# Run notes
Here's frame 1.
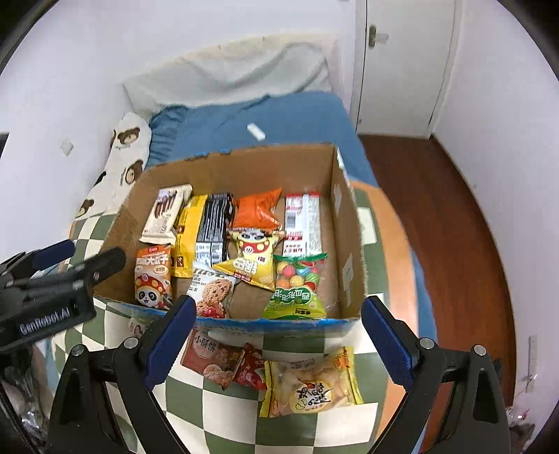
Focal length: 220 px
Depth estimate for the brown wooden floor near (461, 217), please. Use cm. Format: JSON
{"estimate_cm": 120.3}
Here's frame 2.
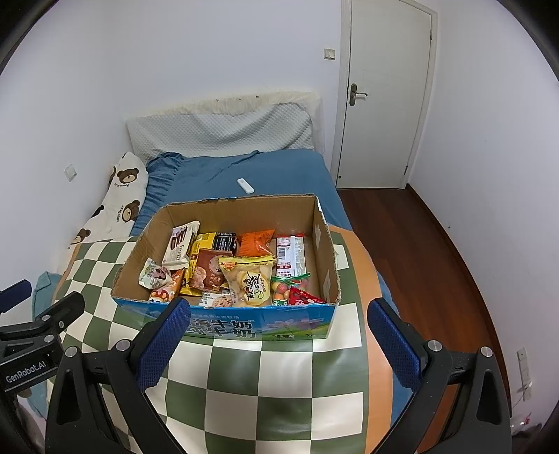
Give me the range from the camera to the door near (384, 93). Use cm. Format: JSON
{"estimate_cm": 130.4}
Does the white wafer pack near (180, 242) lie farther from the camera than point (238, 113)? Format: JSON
{"estimate": false}
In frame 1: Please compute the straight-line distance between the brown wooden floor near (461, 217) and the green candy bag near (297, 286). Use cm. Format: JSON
{"estimate_cm": 166.7}
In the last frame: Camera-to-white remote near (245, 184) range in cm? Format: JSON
{"estimate_cm": 126.1}
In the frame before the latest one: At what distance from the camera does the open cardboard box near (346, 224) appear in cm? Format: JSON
{"estimate_cm": 25.5}
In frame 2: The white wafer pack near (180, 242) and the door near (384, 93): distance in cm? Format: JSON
{"estimate_cm": 179.7}
